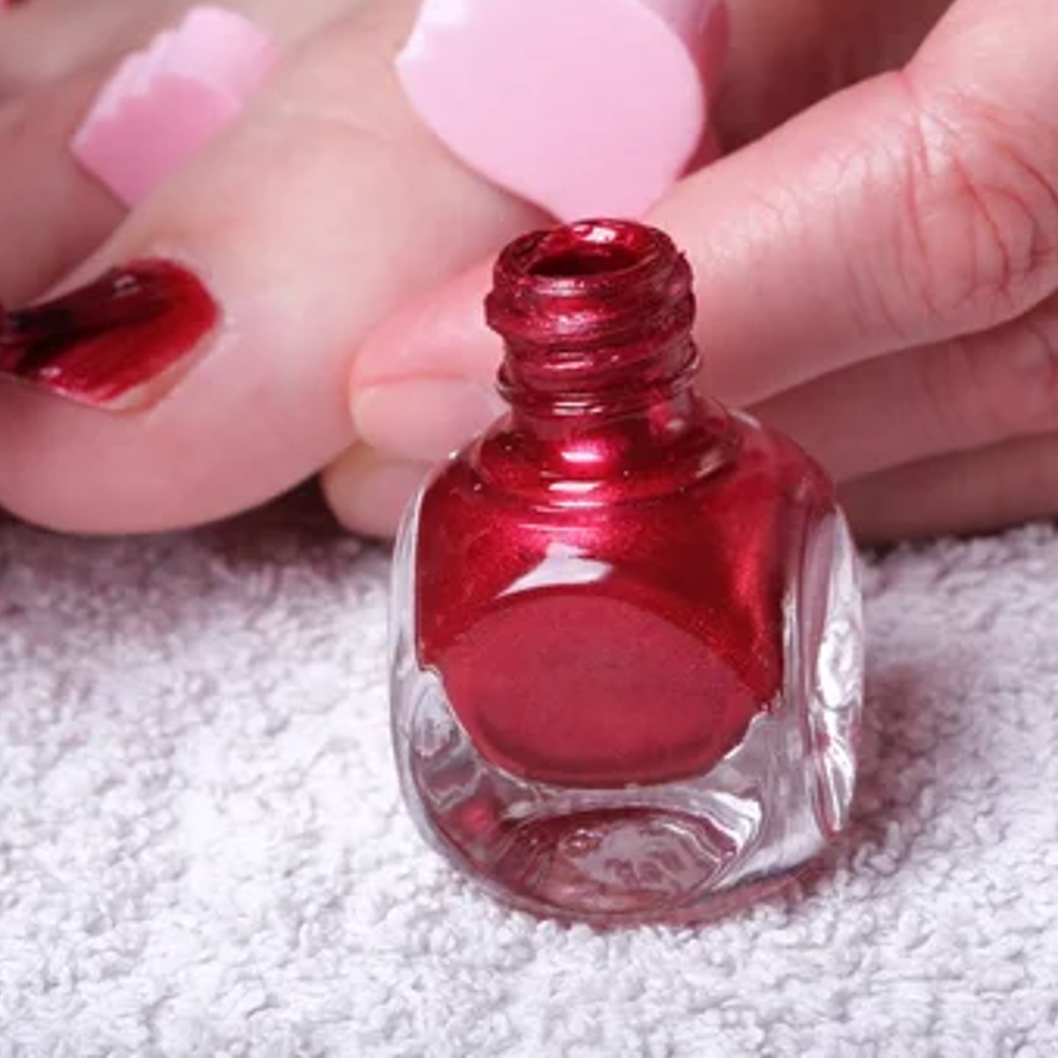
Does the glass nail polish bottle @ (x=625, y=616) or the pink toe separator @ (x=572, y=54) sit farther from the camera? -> the pink toe separator
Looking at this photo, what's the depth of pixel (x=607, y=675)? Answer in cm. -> roughly 26.7 centimetres
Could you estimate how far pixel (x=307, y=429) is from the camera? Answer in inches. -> roughly 12.5 inches
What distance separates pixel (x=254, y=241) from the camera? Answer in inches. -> roughly 12.6 inches
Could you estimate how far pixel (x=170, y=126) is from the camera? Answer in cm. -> roughly 35.5 centimetres
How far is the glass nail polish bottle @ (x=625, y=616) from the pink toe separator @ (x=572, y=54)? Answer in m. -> roughly 0.063 metres
